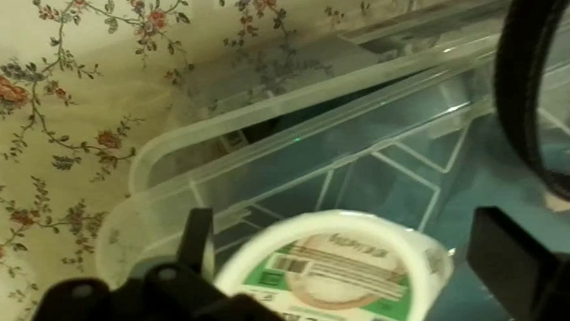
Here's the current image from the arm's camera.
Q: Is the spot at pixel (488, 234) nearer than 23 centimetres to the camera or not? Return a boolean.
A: True
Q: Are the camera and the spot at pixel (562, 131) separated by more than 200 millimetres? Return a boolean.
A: True
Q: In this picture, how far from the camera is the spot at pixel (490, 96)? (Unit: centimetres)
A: 32.3 centimetres.
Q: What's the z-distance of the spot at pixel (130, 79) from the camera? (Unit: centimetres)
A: 52.1 centimetres.
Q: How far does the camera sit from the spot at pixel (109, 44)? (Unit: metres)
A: 0.502 metres.
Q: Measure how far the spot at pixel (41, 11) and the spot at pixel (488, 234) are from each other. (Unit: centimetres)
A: 47.6 centimetres.
